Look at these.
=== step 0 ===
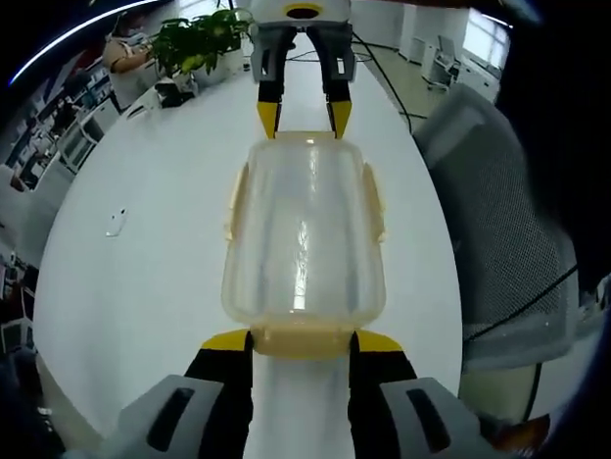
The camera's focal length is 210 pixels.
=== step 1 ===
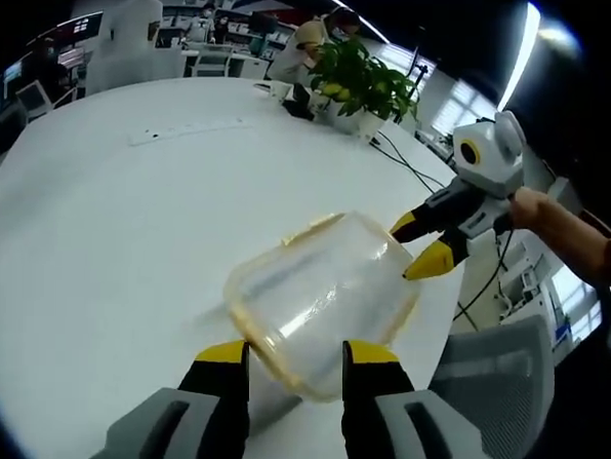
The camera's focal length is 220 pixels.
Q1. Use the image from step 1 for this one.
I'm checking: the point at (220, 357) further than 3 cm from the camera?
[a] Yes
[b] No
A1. [a]

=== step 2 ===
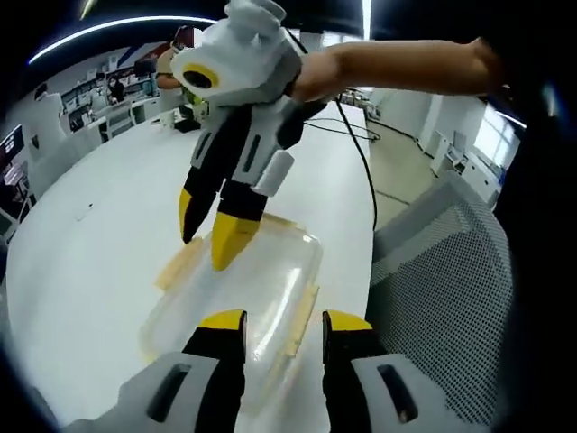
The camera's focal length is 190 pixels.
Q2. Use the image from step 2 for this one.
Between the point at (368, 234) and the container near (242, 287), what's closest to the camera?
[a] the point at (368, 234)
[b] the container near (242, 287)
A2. [b]

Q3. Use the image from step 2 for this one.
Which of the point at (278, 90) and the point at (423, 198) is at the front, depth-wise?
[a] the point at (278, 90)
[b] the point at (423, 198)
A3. [a]

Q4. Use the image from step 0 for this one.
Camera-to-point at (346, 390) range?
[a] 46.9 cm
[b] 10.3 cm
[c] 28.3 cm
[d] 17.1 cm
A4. [d]

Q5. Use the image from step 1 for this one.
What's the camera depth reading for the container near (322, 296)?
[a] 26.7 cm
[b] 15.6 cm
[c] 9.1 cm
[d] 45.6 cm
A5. [b]

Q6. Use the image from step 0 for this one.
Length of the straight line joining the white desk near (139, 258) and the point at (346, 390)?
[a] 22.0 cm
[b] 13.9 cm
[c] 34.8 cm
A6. [c]

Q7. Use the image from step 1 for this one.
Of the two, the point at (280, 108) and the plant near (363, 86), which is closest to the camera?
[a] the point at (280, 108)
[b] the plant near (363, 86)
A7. [b]

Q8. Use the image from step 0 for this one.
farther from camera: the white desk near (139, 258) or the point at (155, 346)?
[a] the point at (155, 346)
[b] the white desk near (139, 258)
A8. [b]

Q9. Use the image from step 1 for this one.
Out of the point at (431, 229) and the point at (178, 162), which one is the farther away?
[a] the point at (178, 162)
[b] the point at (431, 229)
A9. [a]

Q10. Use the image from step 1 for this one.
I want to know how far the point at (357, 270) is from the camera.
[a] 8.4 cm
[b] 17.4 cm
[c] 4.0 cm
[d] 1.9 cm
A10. [b]

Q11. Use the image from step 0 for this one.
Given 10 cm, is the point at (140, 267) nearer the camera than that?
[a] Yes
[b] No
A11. [b]

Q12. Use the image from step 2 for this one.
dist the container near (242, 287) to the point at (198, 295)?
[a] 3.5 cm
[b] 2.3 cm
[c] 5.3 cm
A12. [c]

